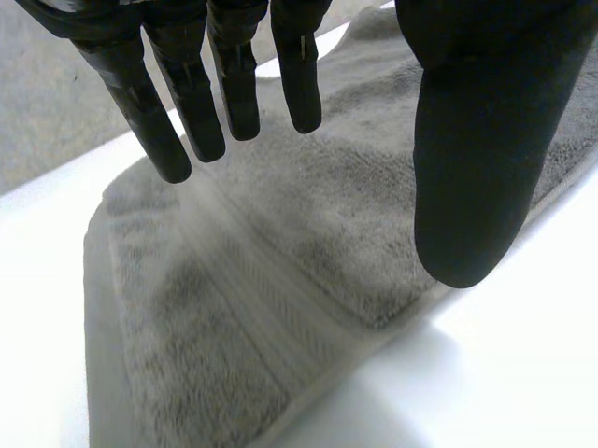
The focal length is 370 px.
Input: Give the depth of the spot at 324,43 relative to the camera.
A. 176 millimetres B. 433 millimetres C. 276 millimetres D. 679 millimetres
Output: D
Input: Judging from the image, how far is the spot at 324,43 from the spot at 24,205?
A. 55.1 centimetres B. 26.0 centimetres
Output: A
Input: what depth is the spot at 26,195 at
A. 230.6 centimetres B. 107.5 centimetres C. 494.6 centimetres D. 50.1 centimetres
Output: D
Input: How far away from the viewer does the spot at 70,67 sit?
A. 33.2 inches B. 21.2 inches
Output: B
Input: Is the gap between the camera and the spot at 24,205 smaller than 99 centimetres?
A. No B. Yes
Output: B
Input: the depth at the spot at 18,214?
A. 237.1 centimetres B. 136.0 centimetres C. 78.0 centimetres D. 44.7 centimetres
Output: D
